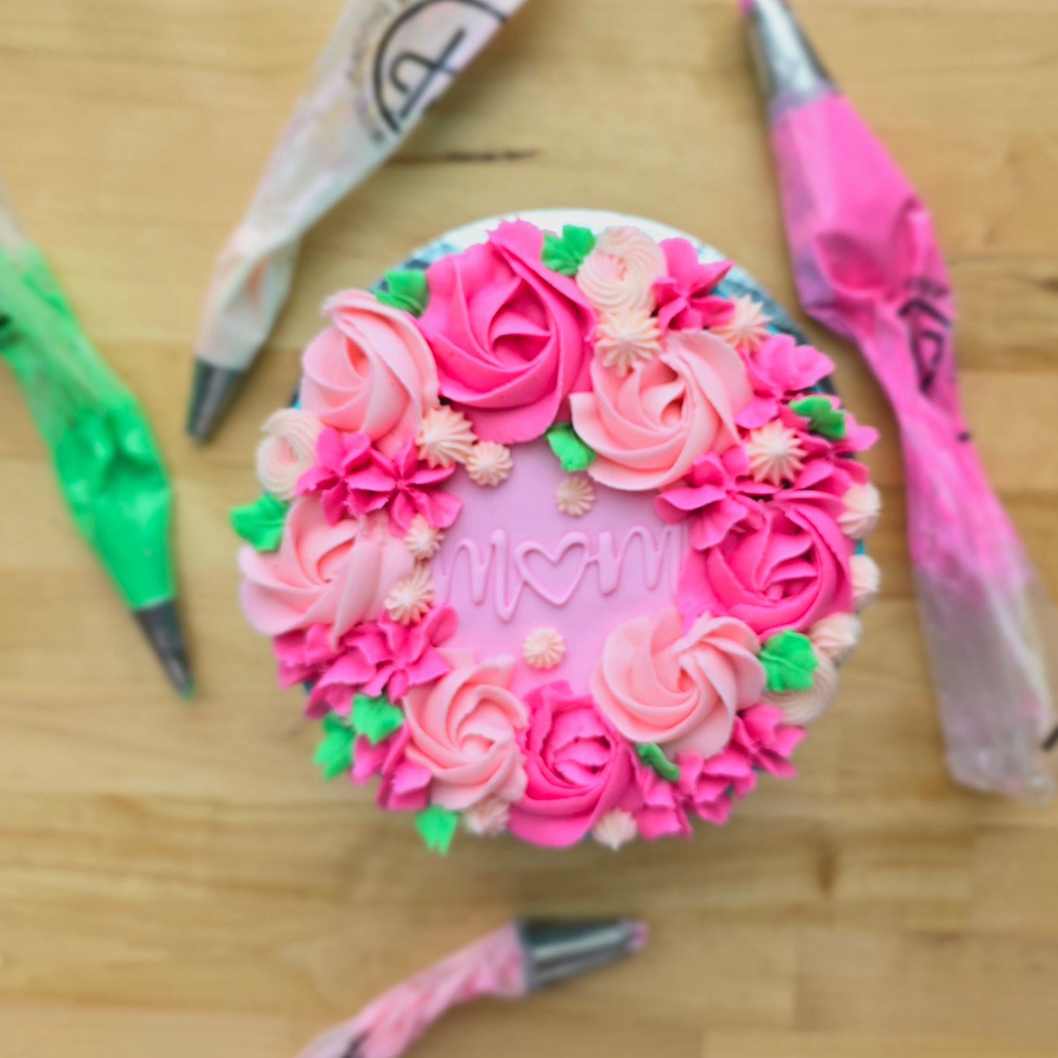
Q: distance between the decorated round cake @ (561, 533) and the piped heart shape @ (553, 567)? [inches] 0.4
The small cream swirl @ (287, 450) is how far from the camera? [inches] 17.2
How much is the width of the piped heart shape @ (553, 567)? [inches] 0.8
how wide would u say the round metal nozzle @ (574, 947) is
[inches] 0.8
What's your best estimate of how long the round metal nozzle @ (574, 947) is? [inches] 1.7
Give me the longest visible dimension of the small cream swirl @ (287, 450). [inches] 1.0
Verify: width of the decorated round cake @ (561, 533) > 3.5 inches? Yes
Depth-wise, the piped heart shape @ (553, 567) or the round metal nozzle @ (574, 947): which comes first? piped heart shape
